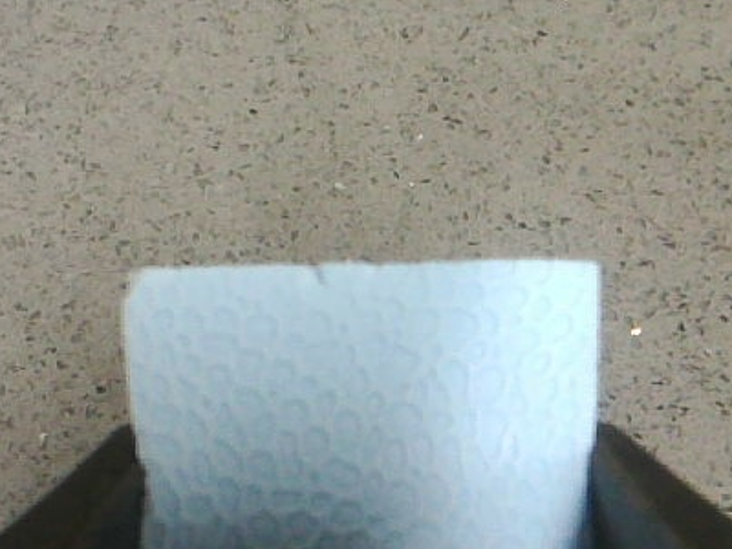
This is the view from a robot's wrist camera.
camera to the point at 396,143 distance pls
10.3in, roughly.
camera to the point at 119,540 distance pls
3.7in, roughly.
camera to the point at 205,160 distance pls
10.5in, roughly.
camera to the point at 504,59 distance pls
10.5in, roughly.
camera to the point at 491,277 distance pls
4.0in, roughly.
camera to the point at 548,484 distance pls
4.0in, roughly.
